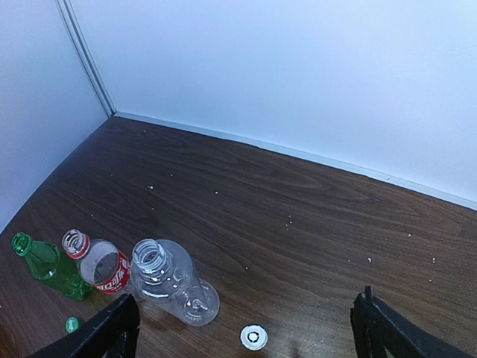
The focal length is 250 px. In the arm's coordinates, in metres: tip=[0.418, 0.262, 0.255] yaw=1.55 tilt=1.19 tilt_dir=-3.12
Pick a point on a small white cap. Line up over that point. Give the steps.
Small white cap: pixel (254, 337)
Going straight down, the gripper lands at: (272, 354)
Gap right in the picture: about -0.018 m
Gap up in the picture: about 0.022 m
Picture right, in the arm's axes = (cos(yaw), sin(yaw)) = (cos(1.55), sin(1.55)) = (0.021, 1.000)
Picture up, in the arm's axes = (-sin(yaw), cos(yaw)) = (-1.000, 0.021)
Move = gap right * picture right + gap up * picture up = -0.018 * (0.021, 1.000) + 0.022 * (-1.000, 0.021) = (-0.022, -0.018) m
Target = tip + move = (0.418, 0.262) + (-0.022, -0.018) = (0.396, 0.244) m
Distance to move = sqrt((-0.022)^2 + (-0.018)^2) = 0.028 m
Lined up before moving (within 0.02 m)? 0.028 >= 0.02, so no
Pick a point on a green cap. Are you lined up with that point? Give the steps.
Green cap: pixel (73, 324)
Going straight down, the gripper lands at: (272, 354)
Gap right in the picture: about -0.303 m
Gap up in the picture: about 0.017 m
Picture right, in the arm's axes = (cos(yaw), sin(yaw)) = (cos(1.55), sin(1.55)) = (0.021, 1.000)
Picture up, in the arm's axes = (-sin(yaw), cos(yaw)) = (-1.000, 0.021)
Move = gap right * picture right + gap up * picture up = -0.303 * (0.021, 1.000) + 0.017 * (-1.000, 0.021) = (-0.023, -0.303) m
Target = tip + move = (0.418, 0.262) + (-0.023, -0.303) = (0.395, -0.041) m
Distance to move = sqrt((-0.023)^2 + (-0.303)^2) = 0.304 m
Lined up (within 0.02 m)? 0.304 >= 0.02, so no
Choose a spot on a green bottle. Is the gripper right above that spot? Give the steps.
Green bottle: pixel (52, 268)
Going straight down, the gripper lands at: (272, 354)
Gap right in the picture: about -0.287 m
Gap up in the picture: about 0.075 m
Picture right, in the arm's axes = (cos(yaw), sin(yaw)) = (cos(1.55), sin(1.55)) = (0.021, 1.000)
Picture up, in the arm's axes = (-sin(yaw), cos(yaw)) = (-1.000, 0.021)
Move = gap right * picture right + gap up * picture up = -0.287 * (0.021, 1.000) + 0.075 * (-1.000, 0.021) = (-0.081, -0.285) m
Target = tip + move = (0.418, 0.262) + (-0.081, -0.285) = (0.337, -0.023) m
Distance to move = sqrt((-0.081)^2 + (-0.285)^2) = 0.296 m
Lined up (within 0.02 m)? 0.296 >= 0.02, so no
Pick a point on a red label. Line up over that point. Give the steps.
Red label: pixel (120, 279)
Going straight down, the gripper lands at: (272, 354)
Gap right in the picture: about -0.176 m
Gap up in the picture: about 0.076 m
Picture right, in the arm's axes = (cos(yaw), sin(yaw)) = (cos(1.55), sin(1.55)) = (0.021, 1.000)
Picture up, in the arm's axes = (-sin(yaw), cos(yaw)) = (-1.000, 0.021)
Move = gap right * picture right + gap up * picture up = -0.176 * (0.021, 1.000) + 0.076 * (-1.000, 0.021) = (-0.080, -0.174) m
Target = tip + move = (0.418, 0.262) + (-0.080, -0.174) = (0.338, 0.088) m
Distance to move = sqrt((-0.080)^2 + (-0.174)^2) = 0.192 m
Lined up before moving (within 0.02 m)? 0.192 >= 0.02, so no
